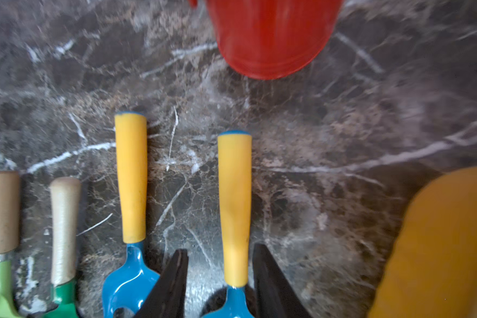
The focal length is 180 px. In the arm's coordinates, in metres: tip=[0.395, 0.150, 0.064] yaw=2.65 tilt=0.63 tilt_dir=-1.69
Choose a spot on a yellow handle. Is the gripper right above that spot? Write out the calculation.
Yellow handle: pixel (234, 207)
Where the gripper would land: (234, 241)
Error right in the image ≈ 0.000 m
Error up in the image ≈ 0.021 m
Image right, in the arm's axes = (cos(yaw), sin(yaw)) = (cos(2.65), sin(2.65)) = (-0.882, 0.472)
Image up, in the arm's axes = (-sin(yaw), cos(yaw)) = (-0.472, -0.882)
Move = error right × image right + error up × image up = 0.000 × (-0.882, 0.472) + 0.021 × (-0.472, -0.882) = (-0.010, -0.019) m
New position = tip + move = (0.395, 0.150) + (-0.010, -0.019) = (0.385, 0.131) m
Length of the move = √((-0.010)² + (-0.019)²) = 0.021 m
Lined up (within 0.02 m)? 0.021 ≥ 0.02, so no
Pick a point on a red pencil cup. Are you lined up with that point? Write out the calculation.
Red pencil cup: pixel (272, 35)
Where the gripper would land: (234, 241)
Error right in the image ≈ 0.026 m
Error up in the image ≈ 0.114 m
Image right, in the arm's axes = (cos(yaw), sin(yaw)) = (cos(2.65), sin(2.65)) = (-0.882, 0.472)
Image up, in the arm's axes = (-sin(yaw), cos(yaw)) = (-0.472, -0.882)
Move = error right × image right + error up × image up = 0.026 × (-0.882, 0.472) + 0.114 × (-0.472, -0.882) = (-0.077, -0.088) m
New position = tip + move = (0.395, 0.150) + (-0.077, -0.088) = (0.318, 0.062) m
Length of the move = √((-0.077)² + (-0.088)²) = 0.117 m
Lined up (within 0.02 m)? 0.117 ≥ 0.02, so no
